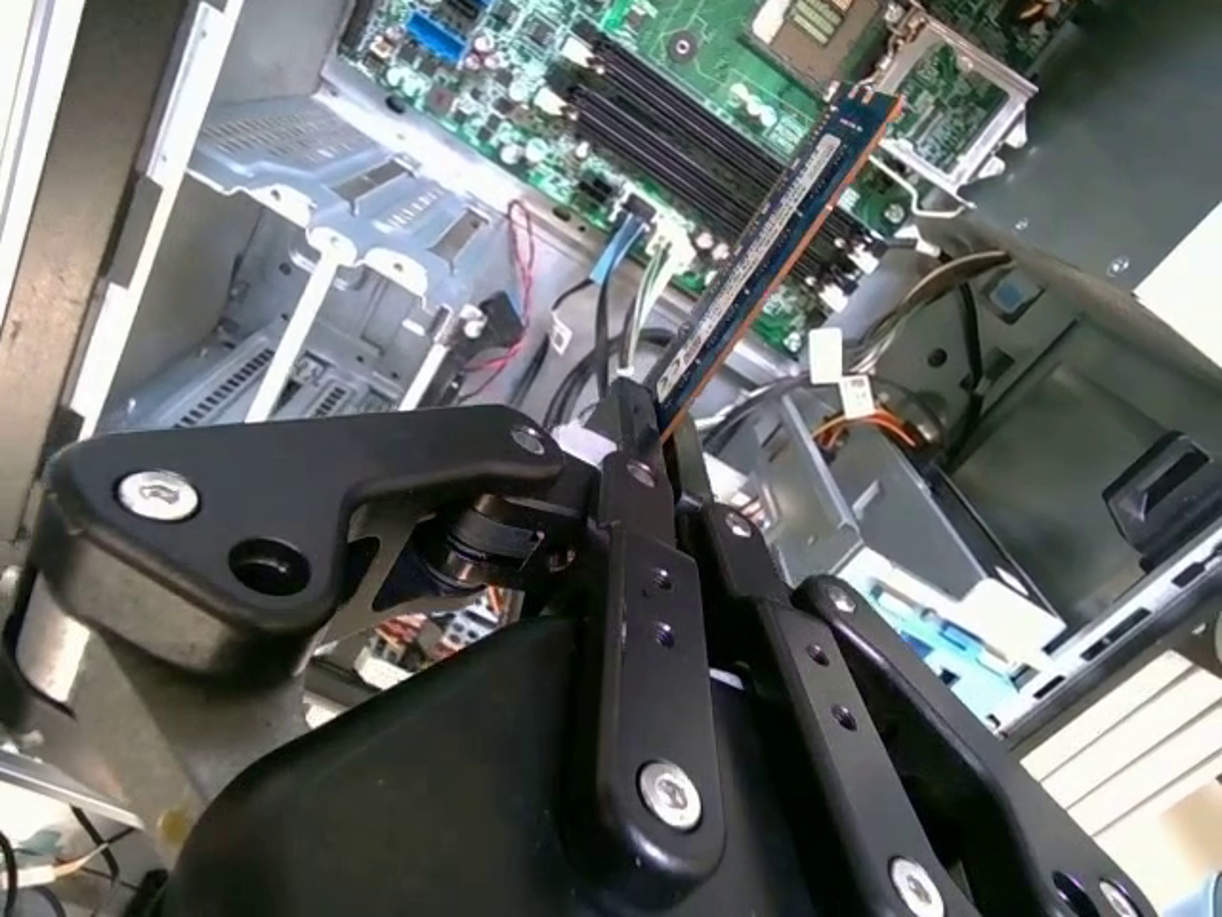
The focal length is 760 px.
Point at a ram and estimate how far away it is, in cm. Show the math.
Position in the image: (783, 251)
Opposite edges: (657, 411), (873, 94)
Apparent size = √((873 - 657)² + (411 - 94)²) = 384 px
Real size ≈ 6.6 cm
Distance from the camera = focal length · real size / apparent size = 760 · 6.6 / 384 = 13.1 cm
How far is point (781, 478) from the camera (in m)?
0.32
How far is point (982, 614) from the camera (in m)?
0.26
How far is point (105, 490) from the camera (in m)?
0.06
